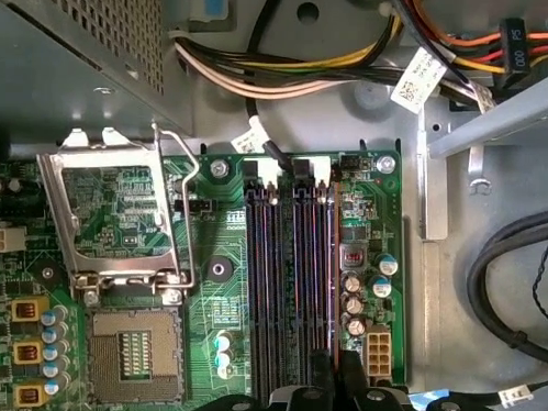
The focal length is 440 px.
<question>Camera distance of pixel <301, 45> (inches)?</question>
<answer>Approximately 8in</answer>
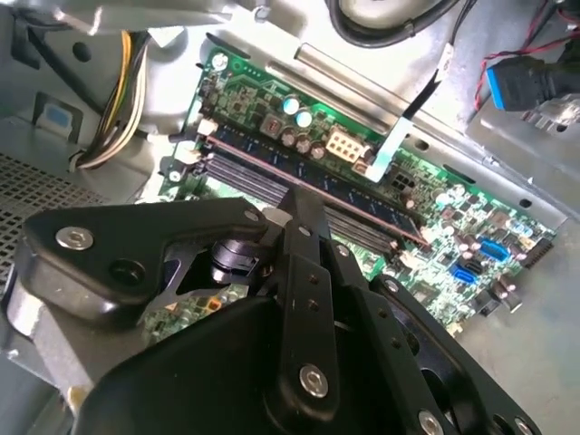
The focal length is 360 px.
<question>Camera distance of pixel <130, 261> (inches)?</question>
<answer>Approximately 3in</answer>
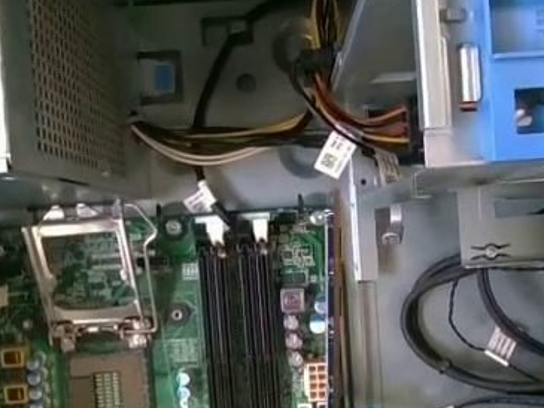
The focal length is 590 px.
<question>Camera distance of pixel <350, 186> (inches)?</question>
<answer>Approximately 12in</answer>
